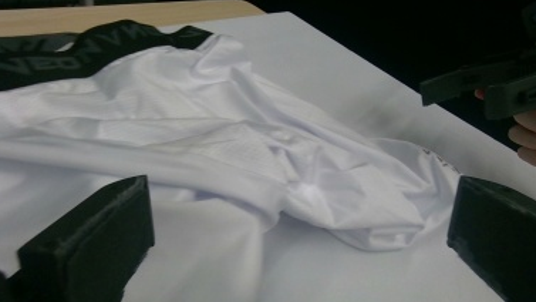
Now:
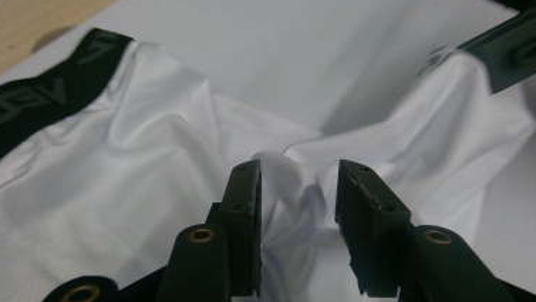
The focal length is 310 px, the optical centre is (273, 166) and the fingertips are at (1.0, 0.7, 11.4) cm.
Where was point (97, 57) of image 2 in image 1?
[190, 36]
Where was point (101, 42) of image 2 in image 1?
[194, 31]
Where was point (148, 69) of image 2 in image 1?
[226, 42]
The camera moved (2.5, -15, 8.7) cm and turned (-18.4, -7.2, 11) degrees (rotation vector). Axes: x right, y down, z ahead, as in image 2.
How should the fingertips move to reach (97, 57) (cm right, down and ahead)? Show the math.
Same point in image 1: (190, 36)
Lens distortion: small
Corrected for the turn = (190, 36) rotated by (18.4, 7.2, -11) degrees = (180, -77)
Shift in y = -77 - 57 = -134 px
Pixels from centre = -77 - 166 = -243 px
Depth = (focal length · move down - pixels from centre · move ahead) / shift = (310 · (-15) - (-243) · 8.7) / (-134) = (-4650 - (-2114.1)) / (-134) = -2535.9 / (-134) = 18.9 cm
Right of the camera ≈ -10.8 cm
Down from the camera ≈ -6.8 cm
From the fingertips = (right, down, depth) - fingertips = (-10.8, -6.8, 18.9) - (1.0, 0.7, 11.4) = (-11.8, -7.5, 7.5) cm
Between the fingers? no
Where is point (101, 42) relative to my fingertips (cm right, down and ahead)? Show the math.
Same point in image 1: (194, 31)
Lens distortion: small
Corrected for the turn = (194, 31) rotated by (18.4, 7.2, -11) degrees = (183, -85)
Shift in y = -85 - 42 = -127 px
Pixels from centre = -85 - 166 = -251 px
Depth = (focal length · move down - pixels from centre · move ahead) / shift = (310 · (-15) - (-251) · 8.7) / (-127) = (-4650 - (-2183.7)) / (-127) = -2466.3 / (-127) = 19.4 cm
Right of the camera ≈ -10.9 cm
Down from the camera ≈ -7.9 cm
From the fingertips = (right, down, depth) - fingertips = (-10.9, -7.9, 19.4) - (1.0, 0.7, 11.4) = (-11.9, -8.6, 8.0) cm
Between the fingers? no
